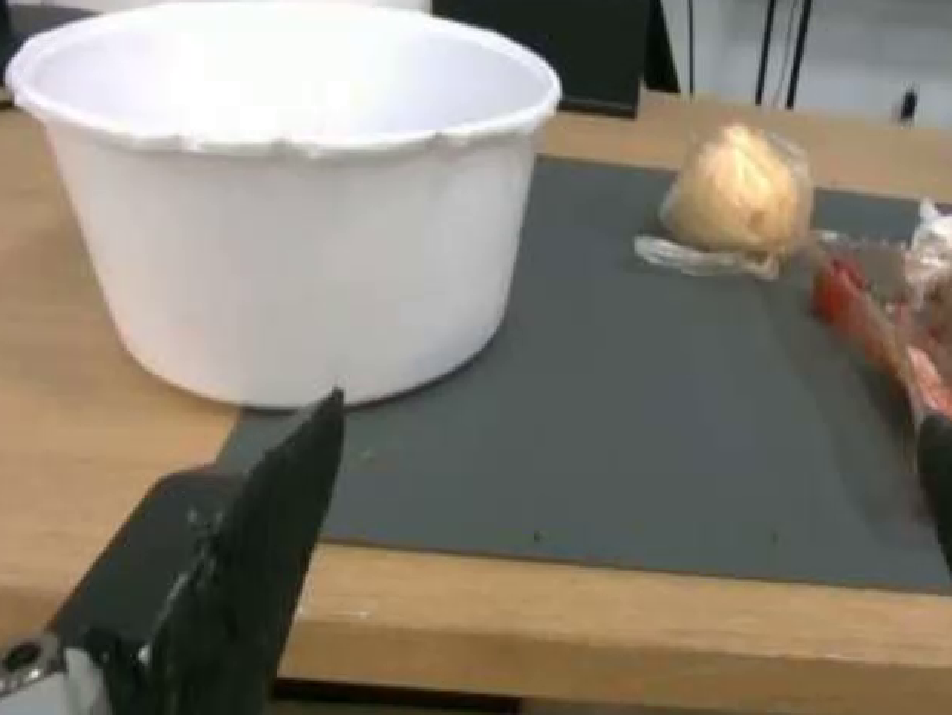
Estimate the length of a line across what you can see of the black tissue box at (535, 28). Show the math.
Physical span ≈ 19.3 cm
Edge pixels: (433, 13), (645, 46)
Span in the image = √((645 − 433)² + (46 − 13)²) = 215 px
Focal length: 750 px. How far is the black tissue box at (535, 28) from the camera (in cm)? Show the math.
Depth = focal length × physical span / span in the image = 750 × 19.3 / 215 = 67.3 cm
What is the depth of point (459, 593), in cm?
26.0
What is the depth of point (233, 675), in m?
0.092
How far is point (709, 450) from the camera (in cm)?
32.5
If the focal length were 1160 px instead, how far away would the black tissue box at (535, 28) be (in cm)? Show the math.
Depth = focal length × physical span / span in the image = 1160 × 19.3 / 215 = 104.1 cm
